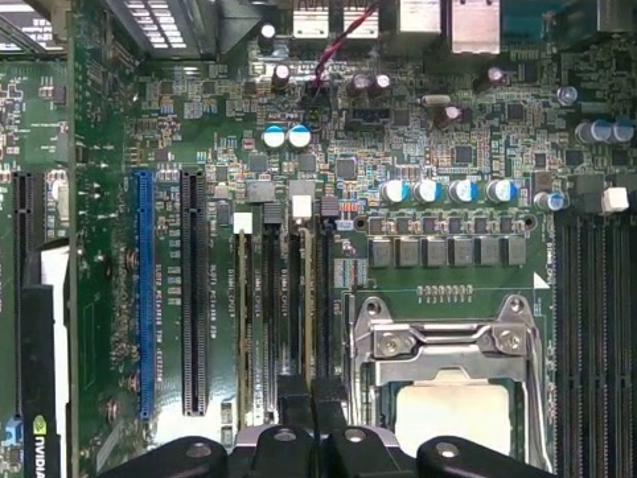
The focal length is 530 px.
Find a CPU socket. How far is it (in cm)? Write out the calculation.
Pixel: (456, 404)
Endpoints: (352, 382), (543, 382)
Size in the image = 543 − 352 = 191 px
Real size ≈ 7.3 cm
Distance from the camera = focal length × real size ÷ size in the image = 530 × 7.3 ÷ 191 = 20.3 cm
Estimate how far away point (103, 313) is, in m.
0.15
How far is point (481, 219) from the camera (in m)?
0.20
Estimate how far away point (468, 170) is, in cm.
20.3
